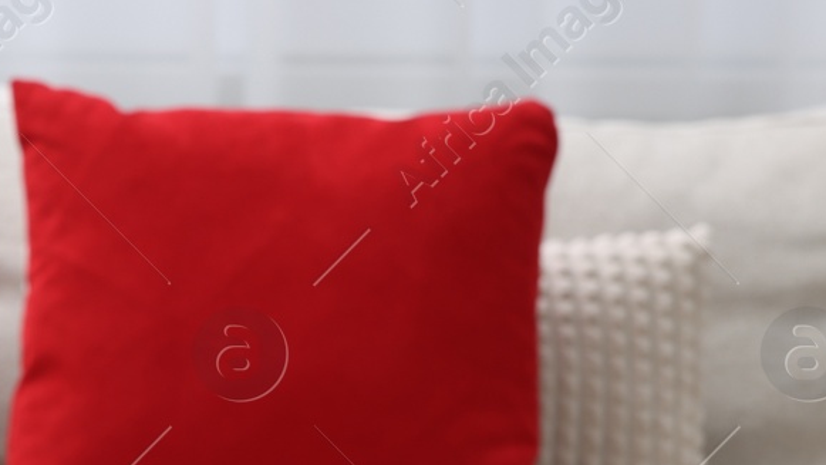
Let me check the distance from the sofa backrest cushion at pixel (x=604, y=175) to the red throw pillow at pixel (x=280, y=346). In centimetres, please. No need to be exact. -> 43
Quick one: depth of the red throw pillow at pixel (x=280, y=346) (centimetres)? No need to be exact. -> 225
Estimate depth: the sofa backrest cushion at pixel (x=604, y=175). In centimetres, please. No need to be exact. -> 251
